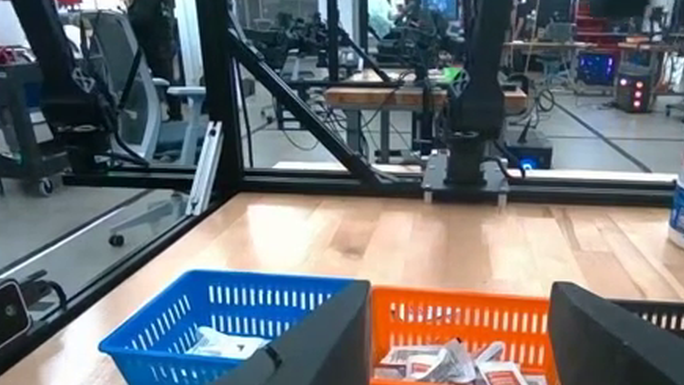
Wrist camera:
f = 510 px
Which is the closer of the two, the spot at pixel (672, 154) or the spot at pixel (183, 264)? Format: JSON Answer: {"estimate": "spot at pixel (183, 264)"}
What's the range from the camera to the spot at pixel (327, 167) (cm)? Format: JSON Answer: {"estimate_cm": 85.1}
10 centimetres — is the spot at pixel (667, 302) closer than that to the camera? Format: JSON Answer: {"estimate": false}
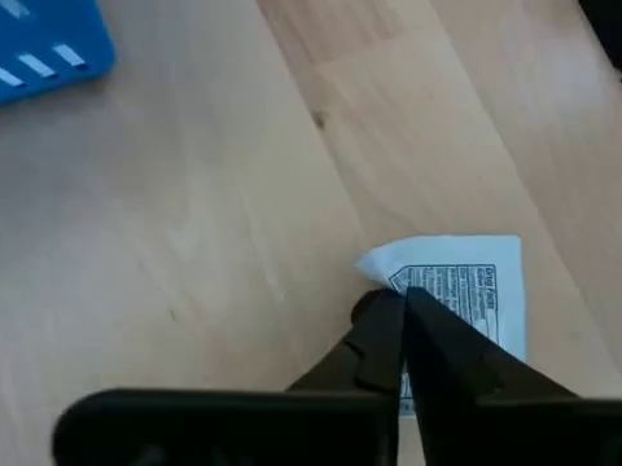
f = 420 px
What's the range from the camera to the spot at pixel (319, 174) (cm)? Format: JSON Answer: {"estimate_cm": 10.0}
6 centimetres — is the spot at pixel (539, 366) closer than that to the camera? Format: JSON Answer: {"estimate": false}
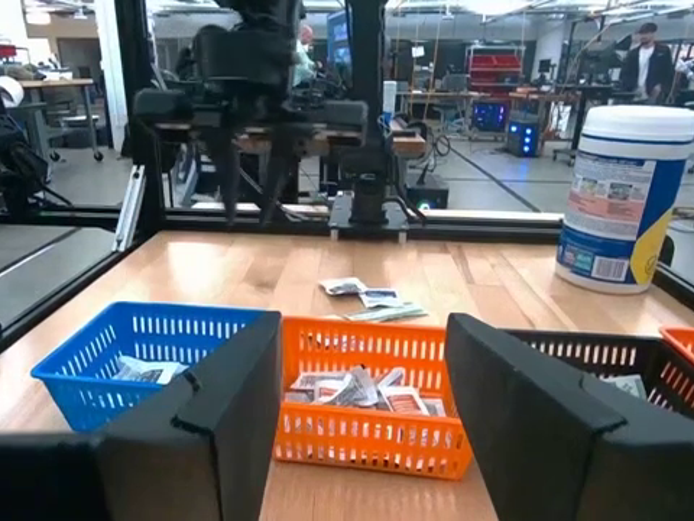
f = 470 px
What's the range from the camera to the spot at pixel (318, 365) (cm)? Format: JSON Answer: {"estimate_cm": 39.6}
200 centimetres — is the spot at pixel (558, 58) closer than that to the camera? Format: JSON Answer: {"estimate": false}
